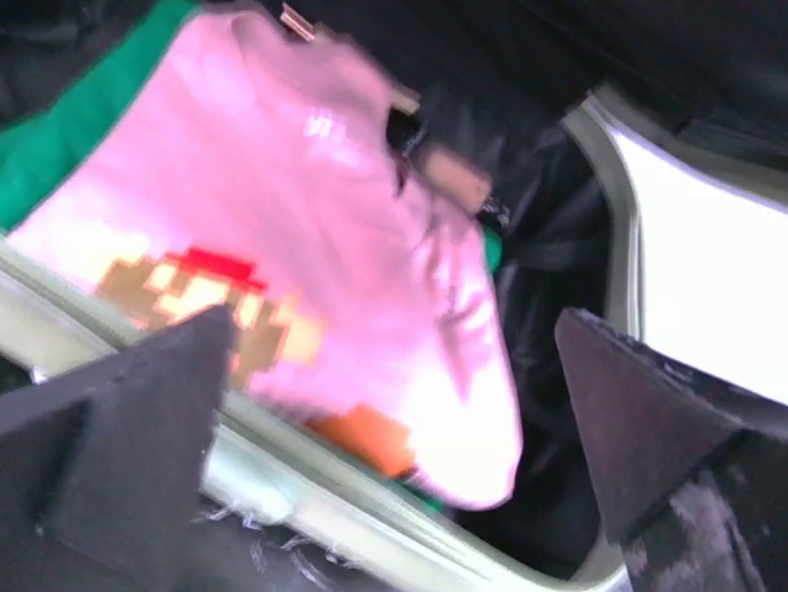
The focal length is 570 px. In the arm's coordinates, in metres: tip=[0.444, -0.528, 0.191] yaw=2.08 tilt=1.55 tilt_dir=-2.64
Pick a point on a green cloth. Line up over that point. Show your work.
Green cloth: pixel (18, 164)
Going straight down, the gripper lands at: (275, 408)
Gap right in the image ≈ -0.111 m
Gap up in the image ≈ 0.105 m
Image right, in the arm's axes = (cos(yaw), sin(yaw)) = (cos(2.08), sin(2.08)) = (-0.487, 0.873)
Image up, in the arm's axes = (-sin(yaw), cos(yaw)) = (-0.873, -0.487)
Move = gap right × image right + gap up × image up = -0.111 × (-0.487, 0.873) + 0.105 × (-0.873, -0.487) = (-0.038, -0.148) m
New position = tip + move = (0.444, -0.528) + (-0.038, -0.148) = (0.406, -0.676) m
Length of the move = √((-0.038)² + (-0.148)²) = 0.153 m
Lined up to begin with (within 0.02 m)? 0.153 ≥ 0.02, so no
